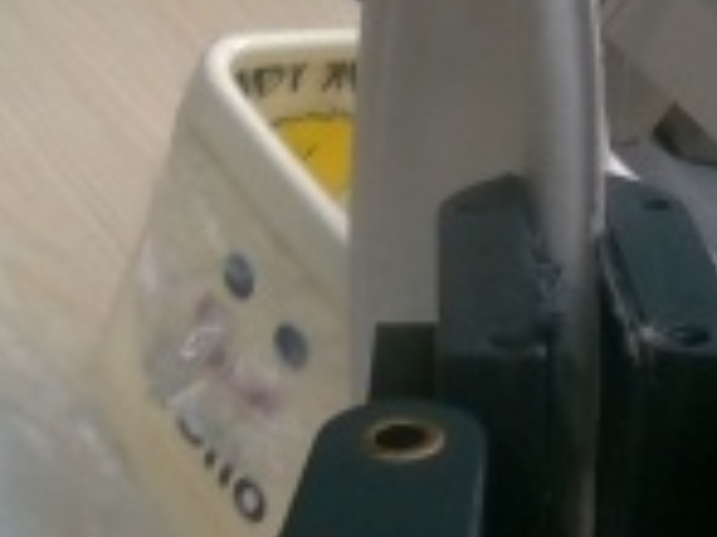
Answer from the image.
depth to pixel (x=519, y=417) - 8 cm.
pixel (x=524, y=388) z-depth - 8 cm.
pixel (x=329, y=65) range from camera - 37 cm.
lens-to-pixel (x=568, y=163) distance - 9 cm.
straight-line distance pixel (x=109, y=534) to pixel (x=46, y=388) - 6 cm.
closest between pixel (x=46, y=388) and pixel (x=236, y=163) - Pixel (x=236, y=163).
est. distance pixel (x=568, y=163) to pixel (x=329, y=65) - 29 cm.
